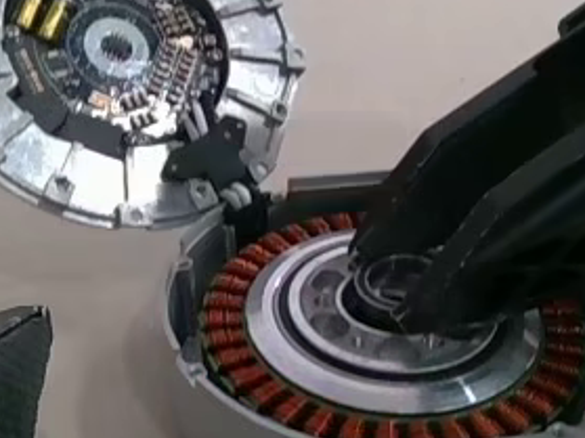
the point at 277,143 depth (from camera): 8.1 in
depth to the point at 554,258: 5.9 in
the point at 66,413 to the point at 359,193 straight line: 3.4 in
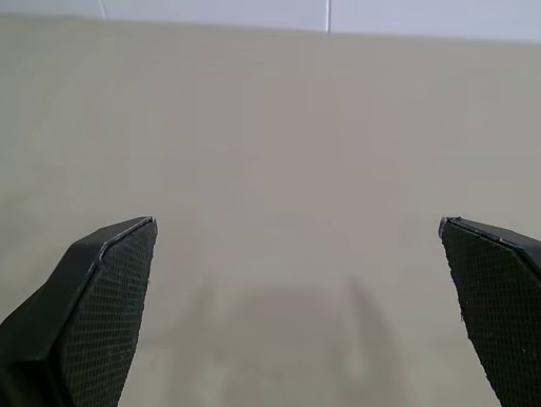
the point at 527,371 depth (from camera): 2.8 in
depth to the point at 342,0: 20.8 in
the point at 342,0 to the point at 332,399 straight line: 19.3 in
